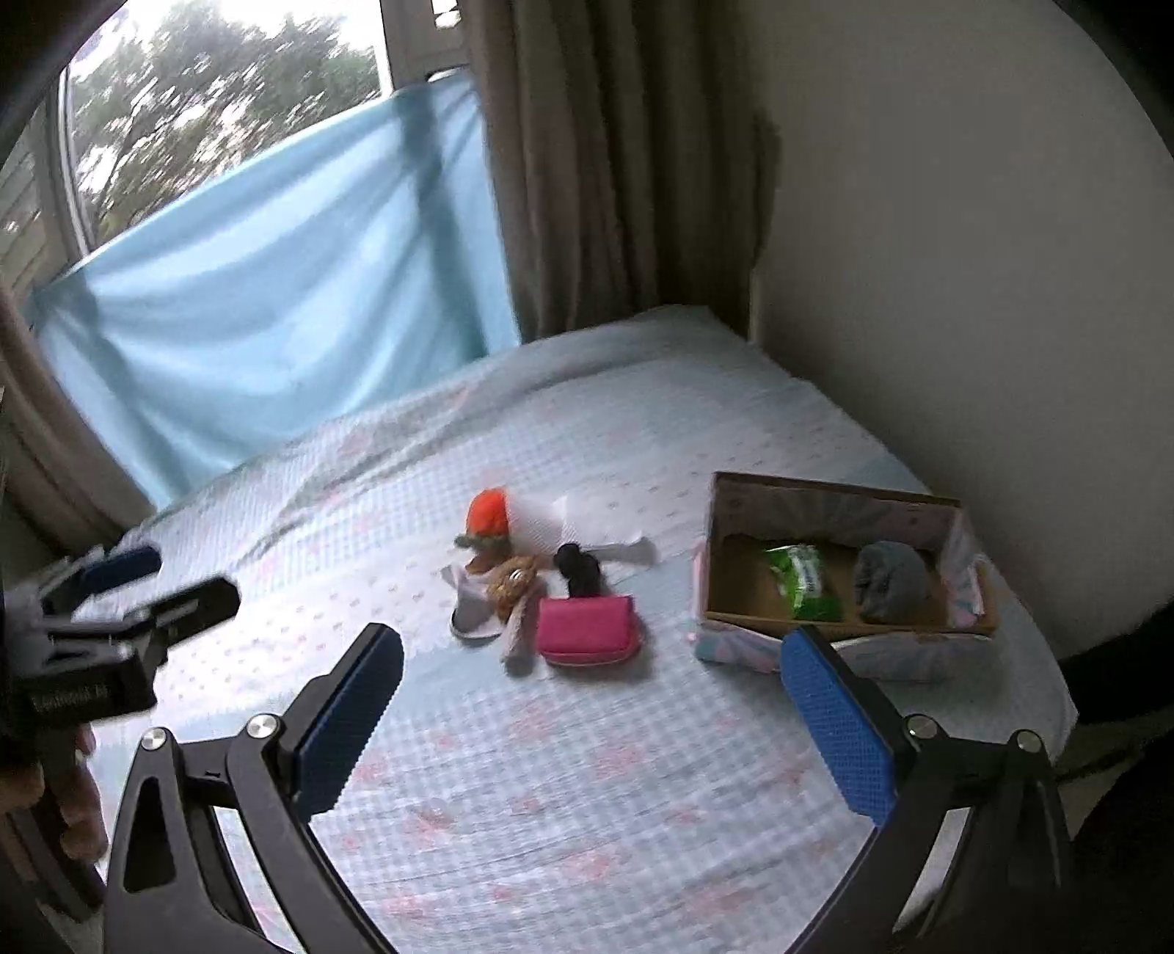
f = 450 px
Q1. A gripper sweeps horizontally across the image from the left edge to the right edge. Which does it pass first, the pink pouch or the green packet at pixel <797, 564>?
A: the green packet B: the pink pouch
A1. B: the pink pouch

Q2. When pixel columns are numbered from the right, which object has the smaller column index, the pink pouch or the green packet at pixel <797, 564>?
A: the green packet B: the pink pouch
A2. A: the green packet

